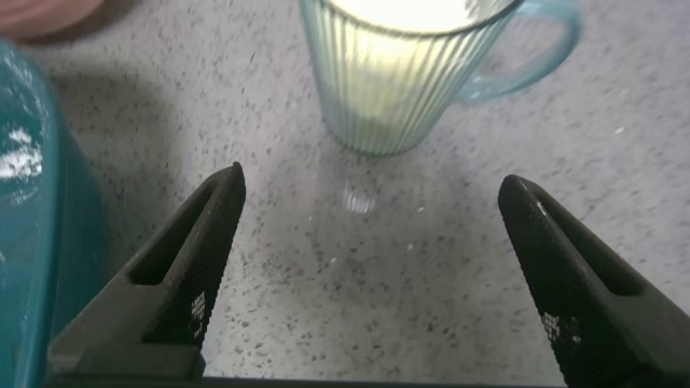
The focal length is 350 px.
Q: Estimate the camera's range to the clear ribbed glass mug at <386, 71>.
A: ~12cm
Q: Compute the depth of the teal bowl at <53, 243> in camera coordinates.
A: ~11cm
